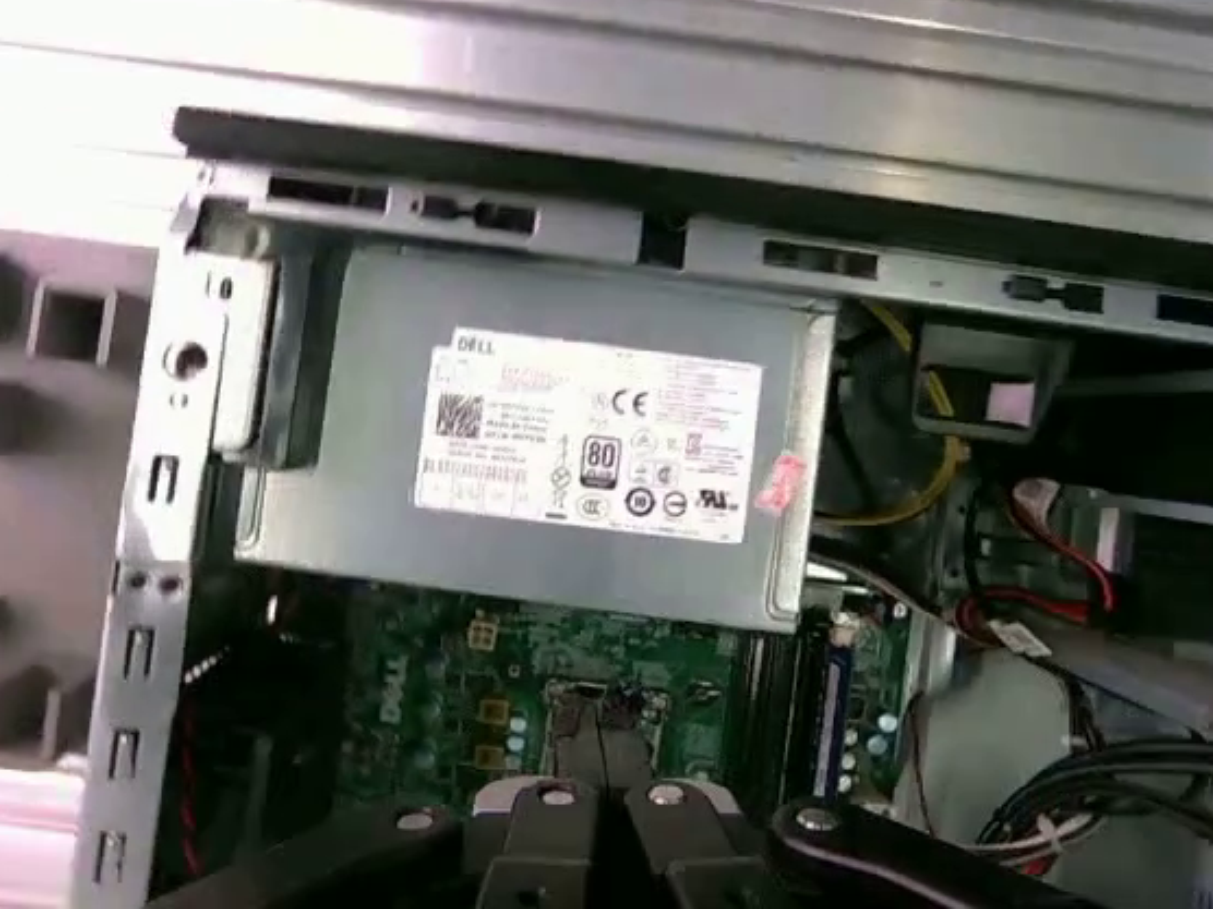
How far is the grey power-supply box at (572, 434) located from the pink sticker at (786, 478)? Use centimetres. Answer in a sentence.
The vector from the grey power-supply box at (572, 434) to the pink sticker at (786, 478) has a length of 5.1 cm.
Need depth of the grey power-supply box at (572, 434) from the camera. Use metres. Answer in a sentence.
The grey power-supply box at (572, 434) sits 0.203 m from the camera.
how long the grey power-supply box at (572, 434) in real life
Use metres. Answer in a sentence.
The true length of the grey power-supply box at (572, 434), not its pixel size, is 0.116 m.
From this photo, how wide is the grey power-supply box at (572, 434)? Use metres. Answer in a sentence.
The estimated width of the grey power-supply box at (572, 434) is 0.079 m.
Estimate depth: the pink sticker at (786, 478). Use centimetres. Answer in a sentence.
The pink sticker at (786, 478) is at a depth of 20.3 cm.
